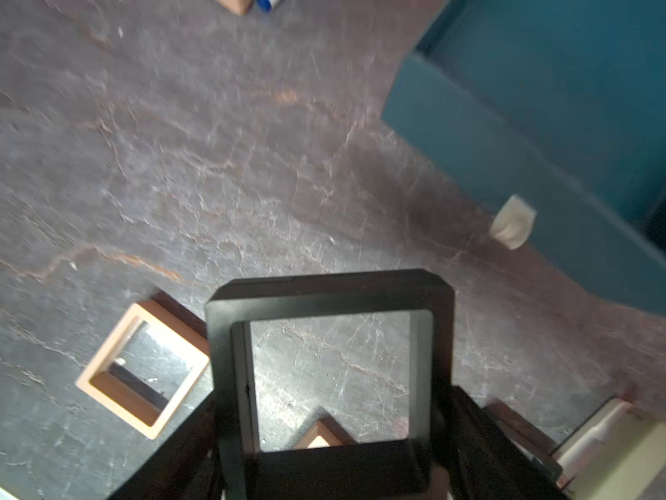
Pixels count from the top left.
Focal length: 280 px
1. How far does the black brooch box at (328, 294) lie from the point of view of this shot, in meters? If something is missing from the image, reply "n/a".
0.072 m
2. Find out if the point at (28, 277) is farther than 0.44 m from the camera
no
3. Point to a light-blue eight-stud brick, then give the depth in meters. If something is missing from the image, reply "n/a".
n/a
